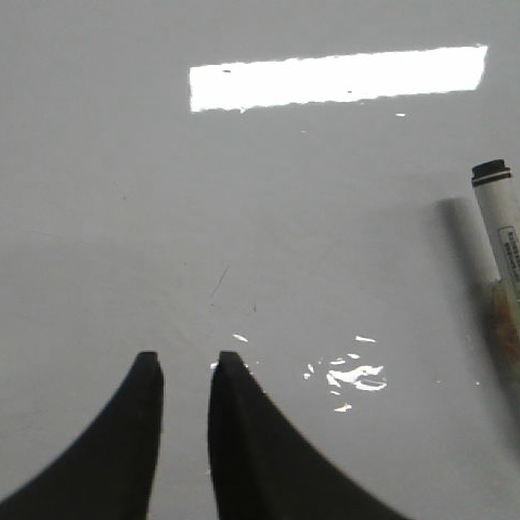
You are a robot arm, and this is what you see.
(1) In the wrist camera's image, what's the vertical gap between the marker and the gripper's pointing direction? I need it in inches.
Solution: 0.5 inches up
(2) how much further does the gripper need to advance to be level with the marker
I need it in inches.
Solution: 5.1 inches
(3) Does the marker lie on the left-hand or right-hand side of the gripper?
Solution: right
